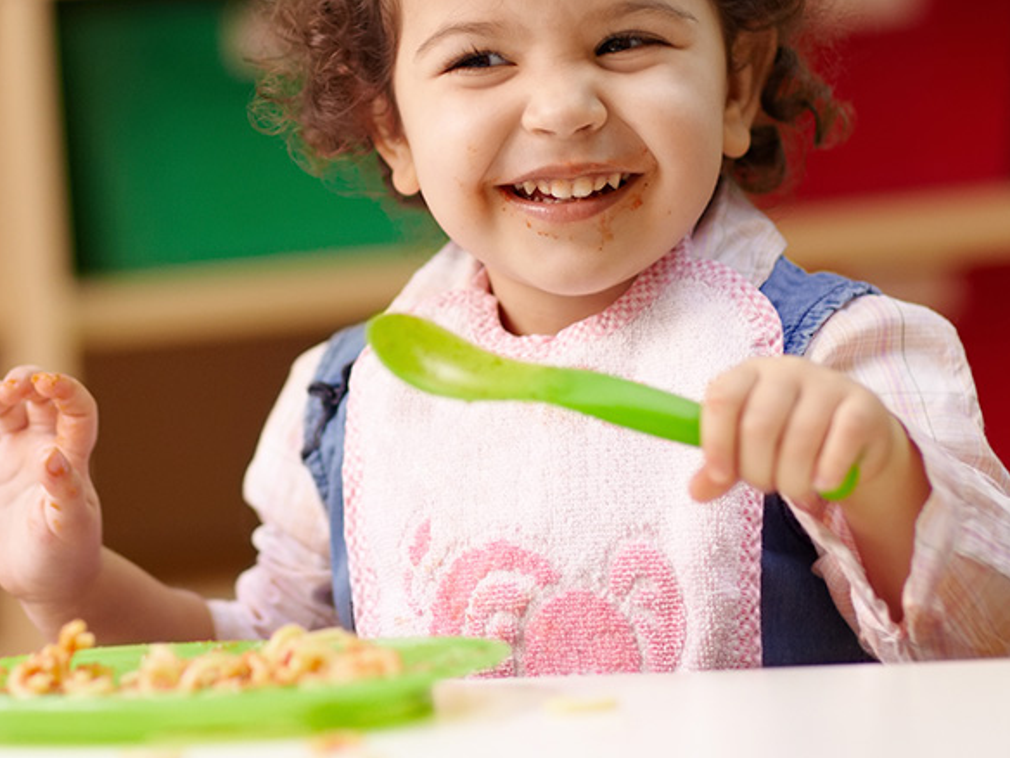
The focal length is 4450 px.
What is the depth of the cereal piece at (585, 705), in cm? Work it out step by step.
Edge pixels: (545, 705), (617, 705)
Physical size ≈ 1.9 cm
Size in pixels = 617 - 545 = 72 px
Depth = focal length × physical size / size in pixels = 4450 × 1.9 / 72 = 117.4 cm
